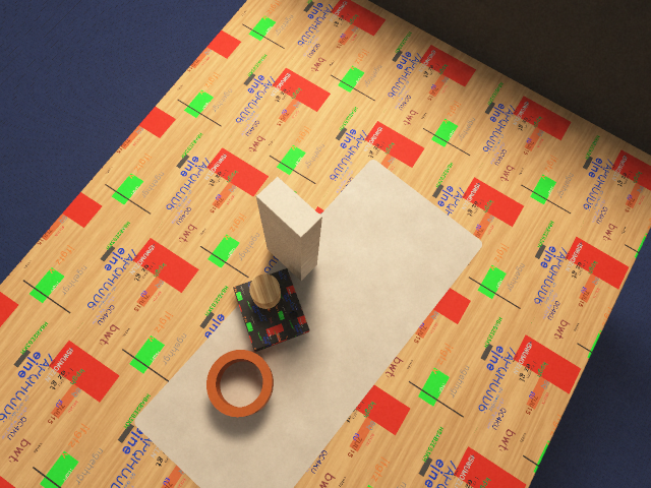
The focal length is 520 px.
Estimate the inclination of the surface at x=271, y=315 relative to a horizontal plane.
0°

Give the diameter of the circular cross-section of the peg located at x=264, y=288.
50 mm

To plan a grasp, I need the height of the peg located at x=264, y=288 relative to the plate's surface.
48 mm

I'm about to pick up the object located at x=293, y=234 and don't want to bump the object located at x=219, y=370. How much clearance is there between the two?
152 mm

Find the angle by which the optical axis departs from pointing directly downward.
18°

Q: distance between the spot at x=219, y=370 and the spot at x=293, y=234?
284 mm

